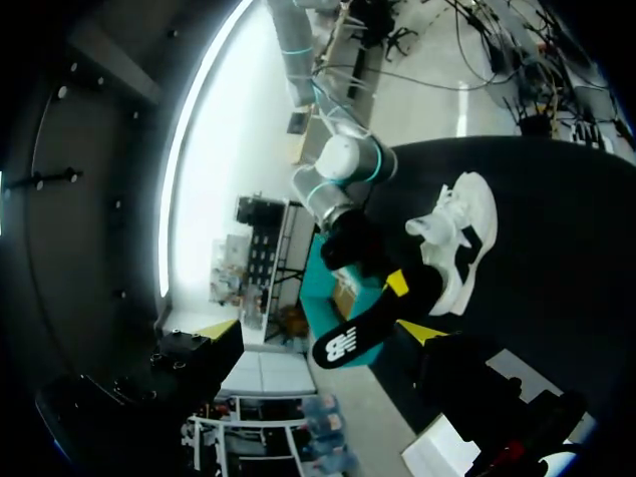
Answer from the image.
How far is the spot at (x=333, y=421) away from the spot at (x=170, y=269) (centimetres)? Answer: Roughly 340.2 cm.
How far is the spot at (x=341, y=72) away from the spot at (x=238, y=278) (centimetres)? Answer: Roughly 363.6 cm.
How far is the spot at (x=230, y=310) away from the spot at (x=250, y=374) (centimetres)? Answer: Roughly 131.9 cm.
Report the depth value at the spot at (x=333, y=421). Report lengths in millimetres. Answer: Roughly 1707 mm.
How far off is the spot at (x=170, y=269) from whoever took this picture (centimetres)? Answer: Roughly 301.0 cm.
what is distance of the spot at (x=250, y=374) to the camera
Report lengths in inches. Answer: Roughly 98.9 in.
